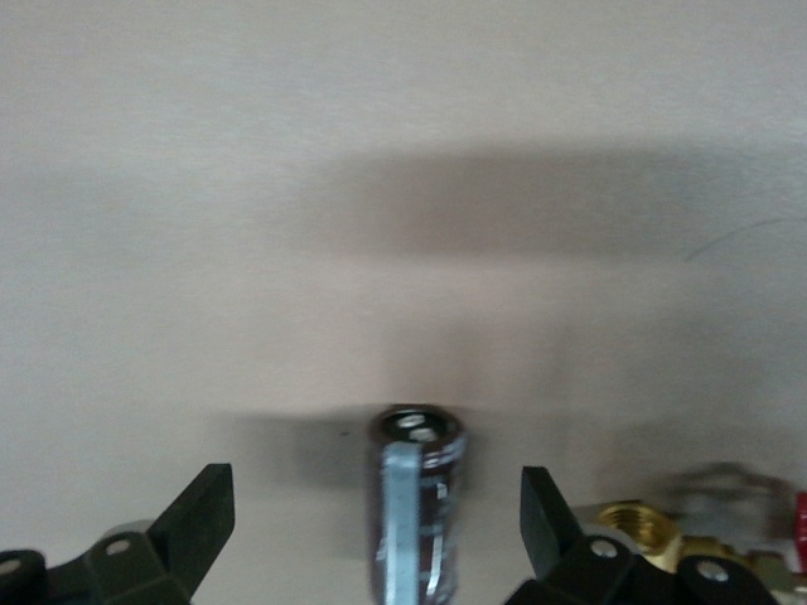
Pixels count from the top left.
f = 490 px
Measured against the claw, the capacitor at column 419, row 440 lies right.
